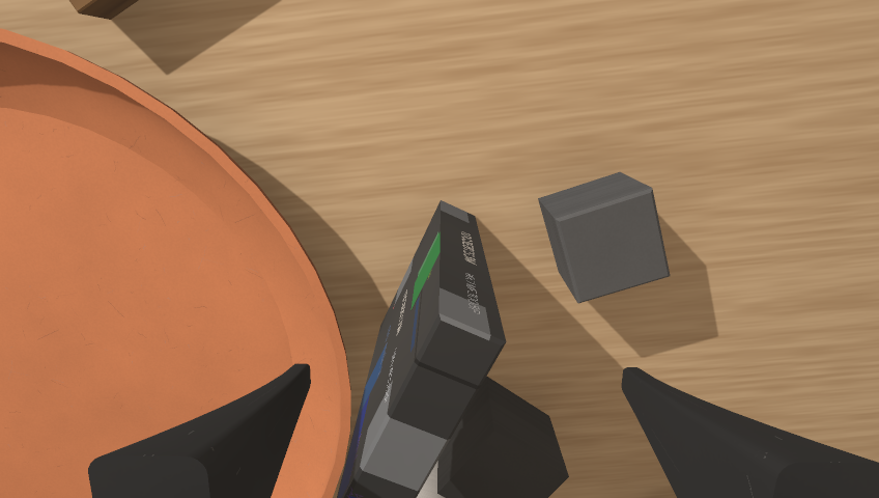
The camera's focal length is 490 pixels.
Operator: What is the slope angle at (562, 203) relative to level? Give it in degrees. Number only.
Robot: 90
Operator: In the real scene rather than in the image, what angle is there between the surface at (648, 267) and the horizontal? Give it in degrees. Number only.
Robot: 0
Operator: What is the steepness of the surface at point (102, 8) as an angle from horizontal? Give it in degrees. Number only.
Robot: 90
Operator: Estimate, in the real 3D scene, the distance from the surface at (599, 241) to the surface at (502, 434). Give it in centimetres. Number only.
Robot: 7.7
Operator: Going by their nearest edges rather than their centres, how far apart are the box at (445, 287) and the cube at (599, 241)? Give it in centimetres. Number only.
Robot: 2.4
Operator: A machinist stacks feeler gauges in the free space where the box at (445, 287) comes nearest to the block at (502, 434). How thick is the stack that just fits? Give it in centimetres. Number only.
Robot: 3.5
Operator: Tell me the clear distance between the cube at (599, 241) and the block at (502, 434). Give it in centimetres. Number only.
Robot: 5.4
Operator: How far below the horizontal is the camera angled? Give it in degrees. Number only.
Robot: 71
